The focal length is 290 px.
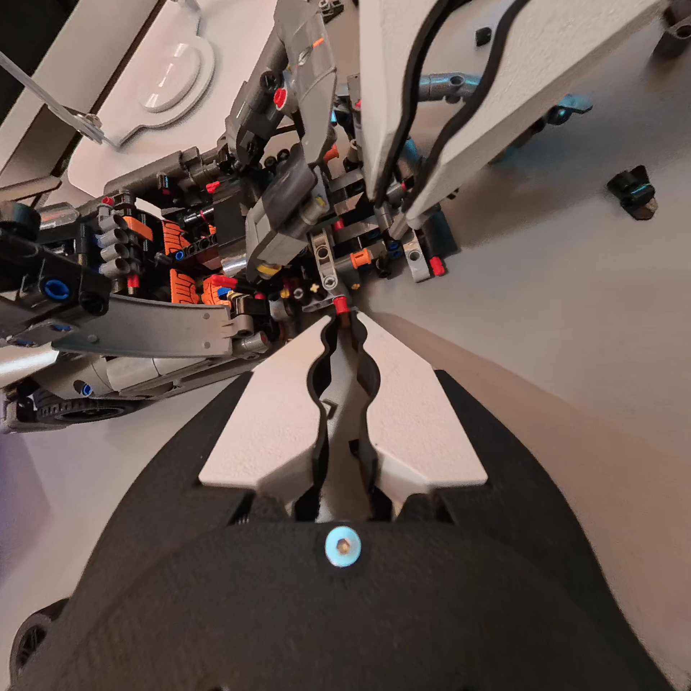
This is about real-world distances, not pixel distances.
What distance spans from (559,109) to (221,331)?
0.182m

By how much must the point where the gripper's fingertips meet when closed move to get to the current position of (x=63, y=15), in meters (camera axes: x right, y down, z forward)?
(-0.769, -0.884, 0.638)

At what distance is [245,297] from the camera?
0.133m

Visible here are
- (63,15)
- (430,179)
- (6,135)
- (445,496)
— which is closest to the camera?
(445,496)

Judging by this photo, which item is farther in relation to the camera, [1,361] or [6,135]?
[6,135]

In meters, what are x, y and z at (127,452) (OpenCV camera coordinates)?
(-0.138, 0.068, 0.183)

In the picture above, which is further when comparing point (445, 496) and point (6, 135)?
point (6, 135)

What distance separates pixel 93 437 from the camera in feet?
0.640

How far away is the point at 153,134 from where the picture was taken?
237 mm

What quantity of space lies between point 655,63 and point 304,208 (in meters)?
0.180

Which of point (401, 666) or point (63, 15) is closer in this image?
point (401, 666)

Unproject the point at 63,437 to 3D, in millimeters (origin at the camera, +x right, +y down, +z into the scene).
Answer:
(-198, 65, 204)

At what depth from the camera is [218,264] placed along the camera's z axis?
0.509 feet

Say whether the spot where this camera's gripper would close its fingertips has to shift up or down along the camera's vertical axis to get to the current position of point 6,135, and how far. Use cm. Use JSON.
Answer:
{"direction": "up", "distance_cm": 22.5}

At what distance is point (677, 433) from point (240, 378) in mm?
157

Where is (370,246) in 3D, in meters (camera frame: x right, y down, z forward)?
(0.012, -0.047, 0.138)

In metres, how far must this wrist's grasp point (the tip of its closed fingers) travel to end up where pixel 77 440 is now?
0.206

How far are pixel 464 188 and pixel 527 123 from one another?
0.264ft

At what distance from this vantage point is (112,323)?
10.7 centimetres

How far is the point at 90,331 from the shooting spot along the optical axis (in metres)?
0.103

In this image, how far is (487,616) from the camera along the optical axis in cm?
4.2

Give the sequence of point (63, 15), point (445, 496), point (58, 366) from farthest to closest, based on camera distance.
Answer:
point (63, 15)
point (58, 366)
point (445, 496)

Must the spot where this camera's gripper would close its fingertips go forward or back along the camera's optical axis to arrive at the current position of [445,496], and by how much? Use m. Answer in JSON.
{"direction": "back", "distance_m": 0.091}

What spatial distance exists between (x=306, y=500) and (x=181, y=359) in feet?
0.292

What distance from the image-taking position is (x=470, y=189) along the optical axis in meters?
0.149

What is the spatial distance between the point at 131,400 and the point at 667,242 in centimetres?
27.9

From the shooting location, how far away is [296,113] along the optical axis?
0.112 m
